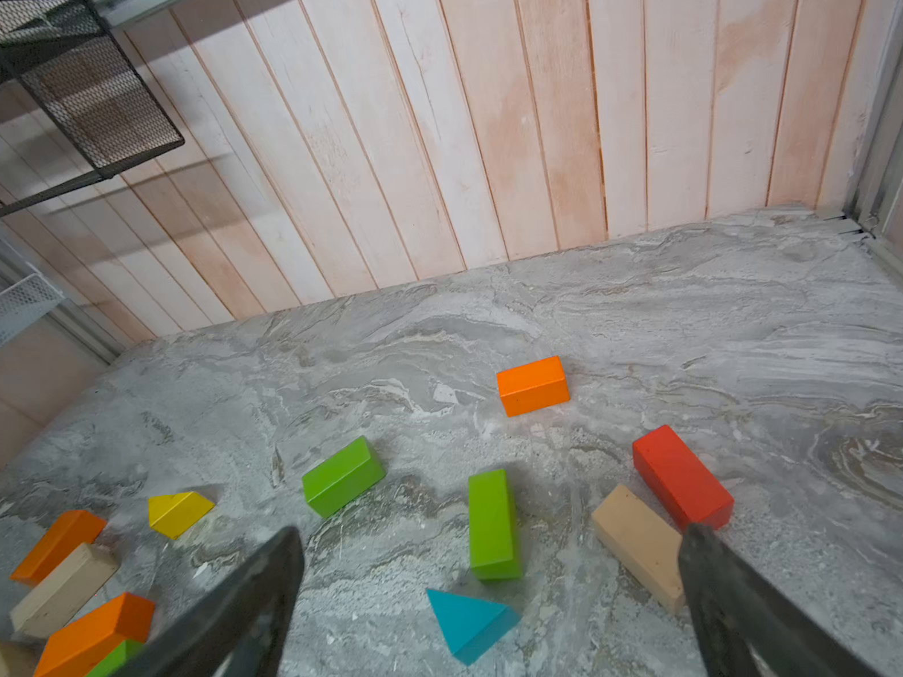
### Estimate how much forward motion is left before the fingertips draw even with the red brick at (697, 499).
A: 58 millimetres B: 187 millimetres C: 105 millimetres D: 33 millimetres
C

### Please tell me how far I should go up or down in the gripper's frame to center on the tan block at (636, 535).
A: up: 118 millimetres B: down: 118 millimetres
B

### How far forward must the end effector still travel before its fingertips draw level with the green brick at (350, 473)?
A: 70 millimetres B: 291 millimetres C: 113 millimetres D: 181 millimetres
D

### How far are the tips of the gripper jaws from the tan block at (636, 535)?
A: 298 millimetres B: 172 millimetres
B

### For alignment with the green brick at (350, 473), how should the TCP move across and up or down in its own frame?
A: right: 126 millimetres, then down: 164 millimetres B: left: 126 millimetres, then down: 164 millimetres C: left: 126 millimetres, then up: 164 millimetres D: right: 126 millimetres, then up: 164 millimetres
B

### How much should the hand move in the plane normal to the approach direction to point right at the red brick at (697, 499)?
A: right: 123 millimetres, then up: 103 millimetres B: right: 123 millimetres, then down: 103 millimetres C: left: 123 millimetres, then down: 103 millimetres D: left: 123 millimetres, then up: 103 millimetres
B

